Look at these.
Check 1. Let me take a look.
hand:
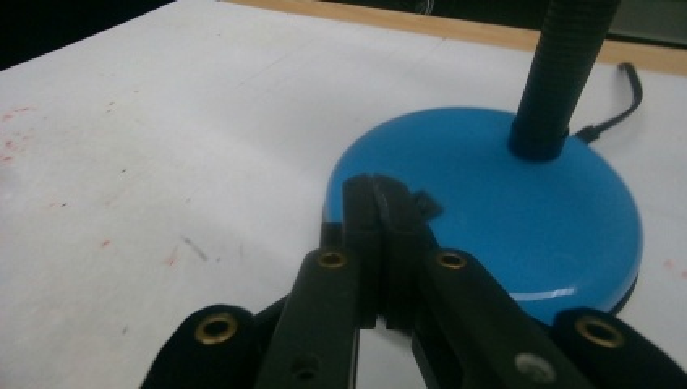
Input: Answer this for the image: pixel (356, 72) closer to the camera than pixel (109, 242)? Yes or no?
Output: No
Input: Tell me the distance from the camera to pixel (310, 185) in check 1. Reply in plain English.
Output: The z-distance from the camera to pixel (310, 185) in check 1 is 20.7 cm.
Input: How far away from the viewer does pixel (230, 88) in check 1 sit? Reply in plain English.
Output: From the look of it, pixel (230, 88) in check 1 is 30.2 cm from the camera.
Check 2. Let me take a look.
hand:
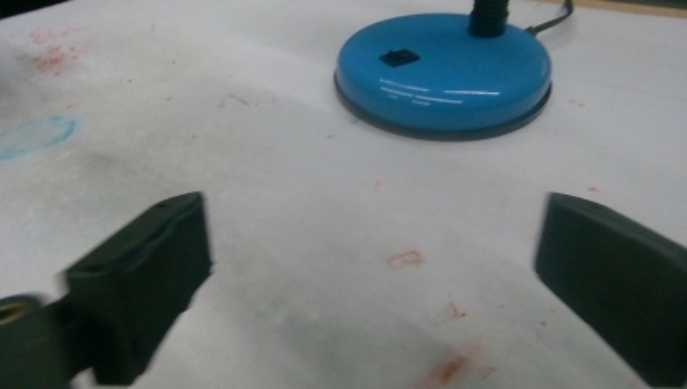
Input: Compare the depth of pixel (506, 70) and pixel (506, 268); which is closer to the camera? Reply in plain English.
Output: When pixel (506, 70) and pixel (506, 268) are compared by distance to the camera, the closer is pixel (506, 268).
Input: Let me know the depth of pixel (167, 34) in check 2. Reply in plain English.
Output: The z-distance from the camera to pixel (167, 34) in check 2 is 34.3 cm.
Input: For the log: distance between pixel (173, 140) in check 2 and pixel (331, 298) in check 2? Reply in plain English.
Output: Pixel (331, 298) in check 2 lies at a distance from pixel (173, 140) in check 2 of about 14.8 cm.
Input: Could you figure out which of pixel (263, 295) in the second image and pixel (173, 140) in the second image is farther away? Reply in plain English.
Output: Of pixel (263, 295) in the second image and pixel (173, 140) in the second image, the one farther from the camera is pixel (173, 140) in the second image.
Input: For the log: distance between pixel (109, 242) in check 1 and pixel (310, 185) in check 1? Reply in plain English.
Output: The real-world distance between pixel (109, 242) in check 1 and pixel (310, 185) in check 1 is approximately 11.4 cm.
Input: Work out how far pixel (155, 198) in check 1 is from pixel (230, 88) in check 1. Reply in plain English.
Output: Taking depth into account, pixel (155, 198) in check 1 and pixel (230, 88) in check 1 are 13.2 cm apart.
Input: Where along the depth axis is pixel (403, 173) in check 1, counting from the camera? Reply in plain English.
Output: The distance from the camera to pixel (403, 173) in check 1 comes out to 16.8 cm.
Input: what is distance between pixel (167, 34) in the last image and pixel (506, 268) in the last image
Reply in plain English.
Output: A straight line from pixel (167, 34) in the last image to pixel (506, 268) in the last image would be 36.4 cm long.
